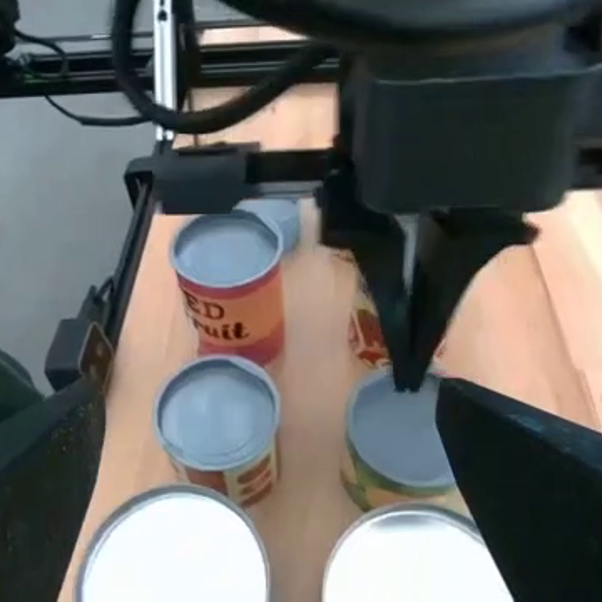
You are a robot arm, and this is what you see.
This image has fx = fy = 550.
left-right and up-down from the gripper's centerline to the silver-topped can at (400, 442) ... 7.1 cm to the right / 9.6 cm down
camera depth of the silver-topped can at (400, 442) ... 25.9 cm
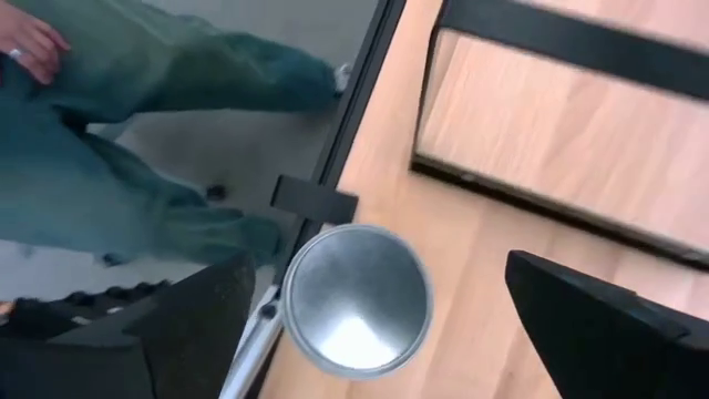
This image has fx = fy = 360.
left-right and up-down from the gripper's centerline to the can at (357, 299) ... 0.8 cm to the left / 4.4 cm down
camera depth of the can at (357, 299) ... 16.6 cm
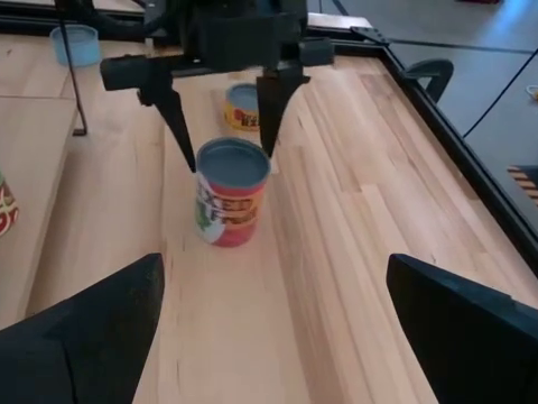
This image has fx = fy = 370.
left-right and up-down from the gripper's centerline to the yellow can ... 1.5 cm to the left / 0.8 cm up
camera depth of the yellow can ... 46.7 cm
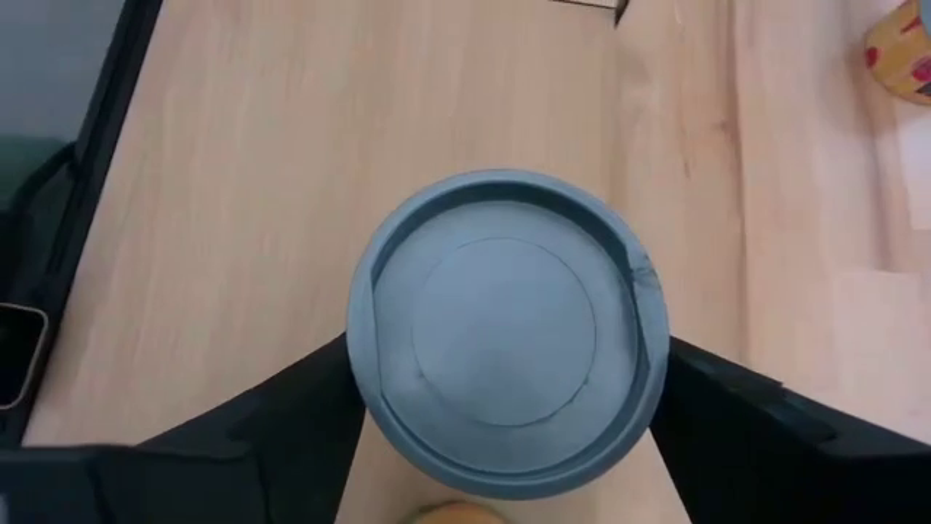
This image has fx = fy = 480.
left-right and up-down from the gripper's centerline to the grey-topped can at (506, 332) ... 0.1 cm to the left / 0.7 cm up
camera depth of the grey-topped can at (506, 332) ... 10.2 cm
